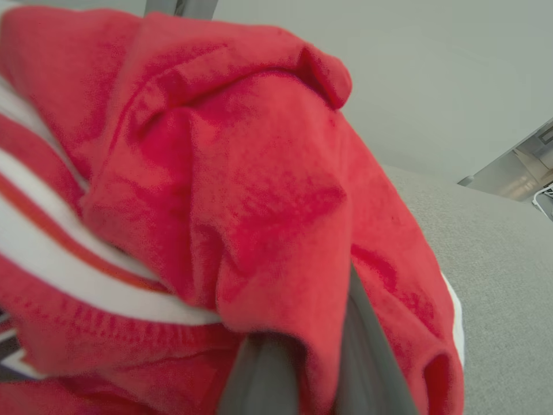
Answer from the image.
Report the depth value at point (371, 69). Reply in plain English.
Point (371, 69) has a depth from the camera of 0.504 m.

Estimate the true distance between point (353, 106) and point (509, 94). Reply in plain English.
The estimated distance from point (509, 94) to point (353, 106) is 0.416 m.

Report the depth value at point (353, 106). Reply in plain English.
From where the picture was taken, point (353, 106) is about 0.566 m away.

How far apart are point (371, 69) and point (484, 65) in real space, point to point? Reply in plain English.
A straight line from point (371, 69) to point (484, 65) would be 0.263 m long.

